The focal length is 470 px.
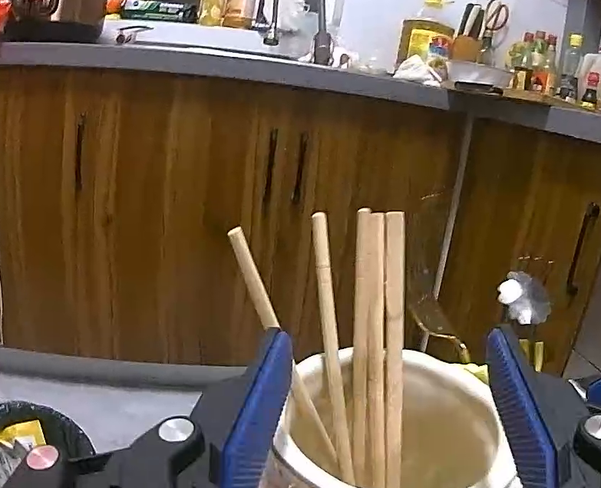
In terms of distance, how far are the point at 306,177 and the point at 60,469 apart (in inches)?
36.82

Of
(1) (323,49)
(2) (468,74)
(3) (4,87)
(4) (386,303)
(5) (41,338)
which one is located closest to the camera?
(4) (386,303)

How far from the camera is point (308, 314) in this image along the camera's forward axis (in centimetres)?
110.1

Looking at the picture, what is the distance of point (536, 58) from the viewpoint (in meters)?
1.16

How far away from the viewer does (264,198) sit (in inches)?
38.91

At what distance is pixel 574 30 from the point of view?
3.953ft

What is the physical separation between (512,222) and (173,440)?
0.87 metres

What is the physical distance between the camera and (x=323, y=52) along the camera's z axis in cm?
128.6

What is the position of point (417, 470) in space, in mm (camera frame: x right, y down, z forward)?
(45, 94, 175)

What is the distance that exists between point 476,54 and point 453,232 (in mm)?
625

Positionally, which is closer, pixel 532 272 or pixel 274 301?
pixel 532 272

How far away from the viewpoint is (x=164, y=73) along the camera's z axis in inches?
34.15

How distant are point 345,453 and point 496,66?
142.6 centimetres

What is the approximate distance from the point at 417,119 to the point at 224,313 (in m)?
0.61

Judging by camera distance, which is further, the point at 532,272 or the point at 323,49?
the point at 323,49

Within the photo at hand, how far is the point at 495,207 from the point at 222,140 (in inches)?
22.44

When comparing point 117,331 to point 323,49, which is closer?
point 117,331

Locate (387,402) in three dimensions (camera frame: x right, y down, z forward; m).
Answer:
(0.031, 0.060, 0.171)

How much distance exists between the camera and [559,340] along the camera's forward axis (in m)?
0.69

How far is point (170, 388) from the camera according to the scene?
1117 mm

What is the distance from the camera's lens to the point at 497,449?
0.13 meters

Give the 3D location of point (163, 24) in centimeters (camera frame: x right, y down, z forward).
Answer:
(-44.1, -65.1, 128.8)

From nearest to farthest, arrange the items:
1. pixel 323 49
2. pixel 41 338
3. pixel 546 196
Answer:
1. pixel 546 196
2. pixel 41 338
3. pixel 323 49
